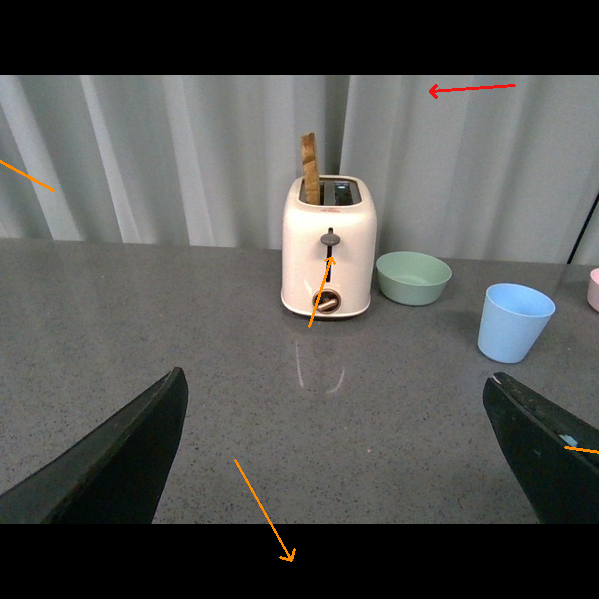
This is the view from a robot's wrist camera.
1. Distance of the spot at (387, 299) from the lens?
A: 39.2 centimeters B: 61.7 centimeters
B
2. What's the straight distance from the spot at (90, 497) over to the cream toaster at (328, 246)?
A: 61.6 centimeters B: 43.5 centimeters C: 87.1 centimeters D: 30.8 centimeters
B
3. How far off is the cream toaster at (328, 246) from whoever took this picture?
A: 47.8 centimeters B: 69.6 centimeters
A
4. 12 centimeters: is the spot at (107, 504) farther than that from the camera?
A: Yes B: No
B
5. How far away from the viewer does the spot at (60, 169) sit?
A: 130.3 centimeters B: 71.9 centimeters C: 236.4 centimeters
B
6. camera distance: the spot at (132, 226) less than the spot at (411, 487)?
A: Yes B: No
B
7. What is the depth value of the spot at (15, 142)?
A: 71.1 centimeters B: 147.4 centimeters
A
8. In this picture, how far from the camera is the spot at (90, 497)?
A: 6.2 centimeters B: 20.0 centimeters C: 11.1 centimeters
A
